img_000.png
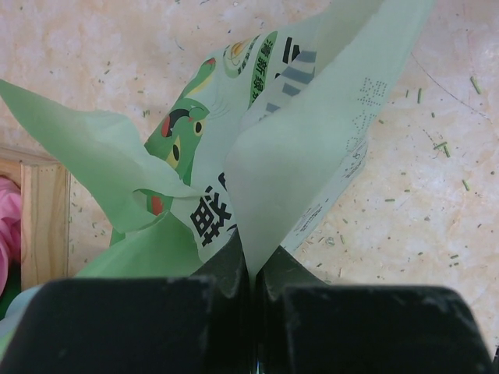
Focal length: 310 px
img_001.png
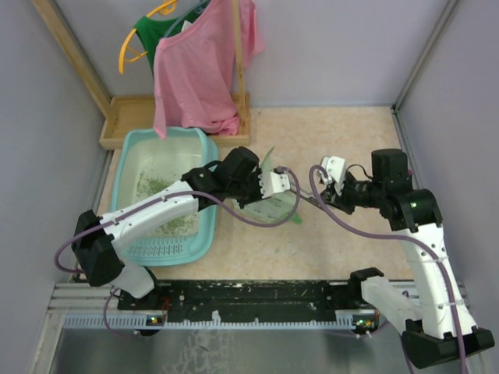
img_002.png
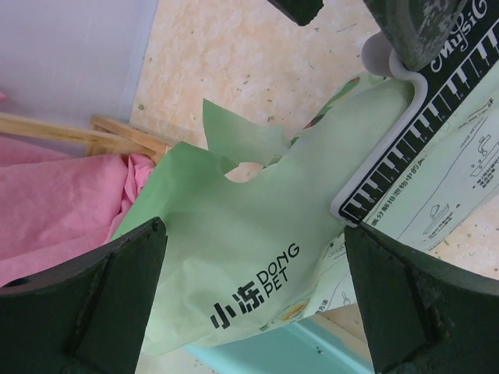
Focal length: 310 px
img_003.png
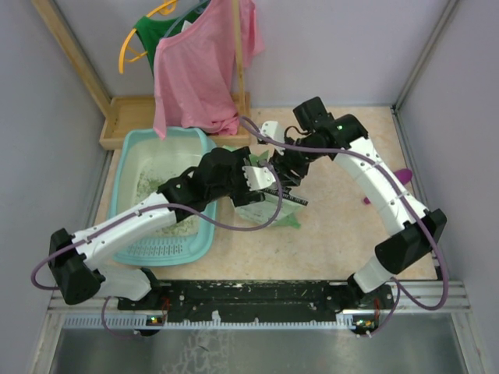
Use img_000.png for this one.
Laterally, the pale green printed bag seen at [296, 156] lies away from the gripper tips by 1.1cm to the right.
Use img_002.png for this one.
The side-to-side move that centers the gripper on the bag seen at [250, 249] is 0.2cm to the left.
